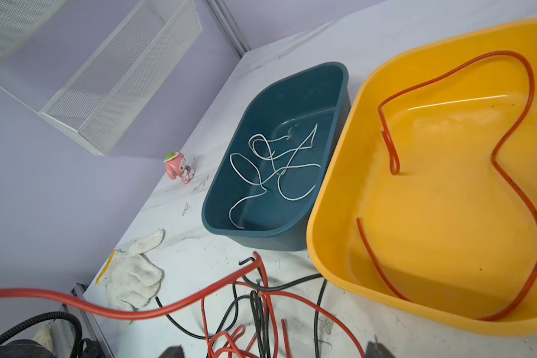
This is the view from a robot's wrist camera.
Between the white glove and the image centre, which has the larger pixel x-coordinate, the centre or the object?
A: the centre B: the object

A

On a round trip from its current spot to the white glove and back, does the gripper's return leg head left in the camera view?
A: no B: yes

A

